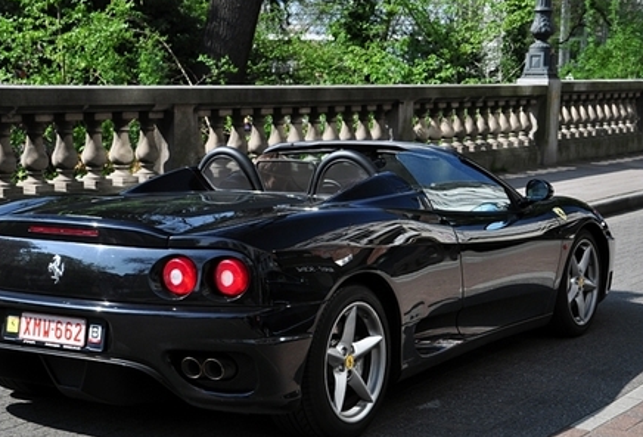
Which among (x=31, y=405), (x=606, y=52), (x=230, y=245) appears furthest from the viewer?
(x=606, y=52)

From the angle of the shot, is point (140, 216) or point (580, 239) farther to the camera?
point (580, 239)

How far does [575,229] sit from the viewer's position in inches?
305

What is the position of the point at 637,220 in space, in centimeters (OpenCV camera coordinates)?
(359, 3, 1476)

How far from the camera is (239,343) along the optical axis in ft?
16.6

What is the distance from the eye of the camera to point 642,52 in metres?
31.6

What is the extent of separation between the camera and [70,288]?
5340 mm

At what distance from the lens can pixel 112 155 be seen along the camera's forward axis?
1187cm

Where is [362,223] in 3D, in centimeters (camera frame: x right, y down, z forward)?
(18, 2, 578)

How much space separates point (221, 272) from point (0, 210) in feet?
4.46

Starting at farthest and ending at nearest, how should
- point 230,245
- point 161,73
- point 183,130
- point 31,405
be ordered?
point 161,73 → point 183,130 → point 31,405 → point 230,245

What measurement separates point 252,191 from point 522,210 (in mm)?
1623

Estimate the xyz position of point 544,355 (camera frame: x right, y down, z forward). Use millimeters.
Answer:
(1280, 782, 7433)

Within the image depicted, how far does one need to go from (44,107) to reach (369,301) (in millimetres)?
5776

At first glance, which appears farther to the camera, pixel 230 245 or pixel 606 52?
pixel 606 52

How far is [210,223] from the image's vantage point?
5.42m

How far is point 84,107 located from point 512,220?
515 cm

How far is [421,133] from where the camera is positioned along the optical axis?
1665cm

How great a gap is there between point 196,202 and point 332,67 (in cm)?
1734

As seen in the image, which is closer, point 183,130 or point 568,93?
point 183,130

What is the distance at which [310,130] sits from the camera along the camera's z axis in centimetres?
1437

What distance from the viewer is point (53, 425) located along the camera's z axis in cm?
582

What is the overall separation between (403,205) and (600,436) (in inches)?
56.0
